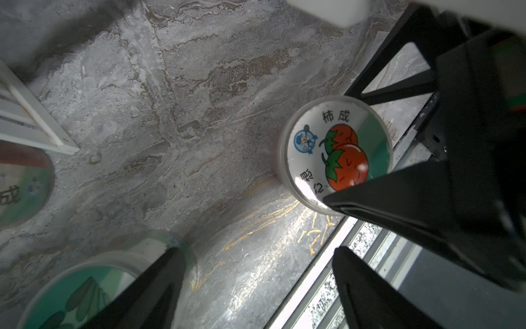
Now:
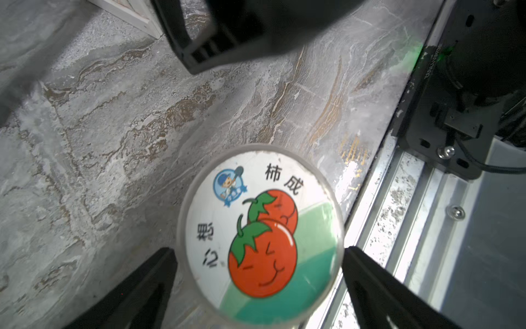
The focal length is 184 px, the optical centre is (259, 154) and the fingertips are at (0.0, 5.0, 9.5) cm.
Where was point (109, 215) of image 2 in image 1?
[193, 129]
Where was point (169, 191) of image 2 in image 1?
[244, 123]
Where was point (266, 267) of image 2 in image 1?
[352, 172]
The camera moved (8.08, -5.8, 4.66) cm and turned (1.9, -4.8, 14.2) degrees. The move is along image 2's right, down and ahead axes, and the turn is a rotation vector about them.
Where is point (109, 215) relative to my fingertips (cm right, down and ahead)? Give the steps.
Same point in image 1: (193, 129)
Lens distortion: small
Corrected for the turn = (193, 129) rotated by (-1.9, 4.8, -14.2) degrees = (207, 150)
Shift in x = 207 - 109 = 98 px
Pixels from centre = 207 - 259 = -52 px
Depth = (focal length * move right - pixels from centre * move ahead) / shift = (184 * 8.08 - (-52) * 4.66) / 98 = (1486.72 - (-242.32)) / 98 = 1729.04 / 98 = 17.6 cm
Right of the camera ≈ -14.3 cm
Down from the camera ≈ 5.5 cm
Offset = (right, down, depth) - fingertips = (-14.3, 5.5, 17.6) - (0.0, 5.0, 9.5) = (-14.3, 0.5, 8.1) cm
Between the fingers? no
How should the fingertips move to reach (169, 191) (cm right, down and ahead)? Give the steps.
Same point in image 1: (244, 123)
Lens distortion: small
Corrected for the turn = (244, 123) rotated by (-1.9, 4.8, -14.2) degrees = (253, 132)
Shift in x = 253 - 169 = 84 px
Pixels from centre = 253 - 259 = -6 px
Depth = (focal length * move right - pixels from centre * move ahead) / shift = (184 * 8.08 - (-6) * 4.66) / 84 = (1486.72 - (-27.96)) / 84 = 1514.68 / 84 = 18.0 cm
Right of the camera ≈ -8.9 cm
Down from the camera ≈ 3.4 cm
Offset = (right, down, depth) - fingertips = (-8.9, 3.4, 18.0) - (0.0, 5.0, 9.5) = (-8.9, -1.6, 8.5) cm
Between the fingers? no
